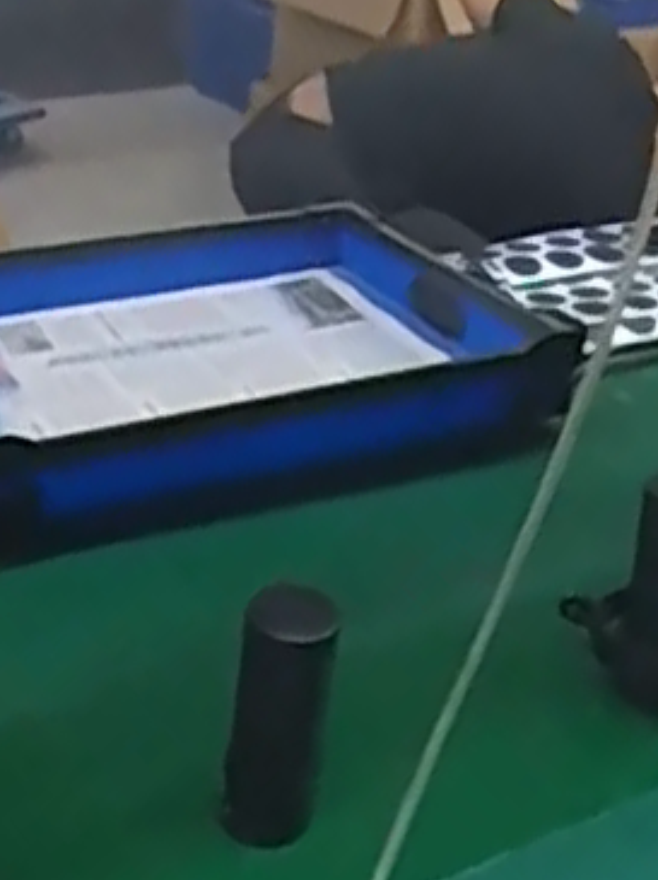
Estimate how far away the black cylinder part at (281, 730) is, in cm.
84.4
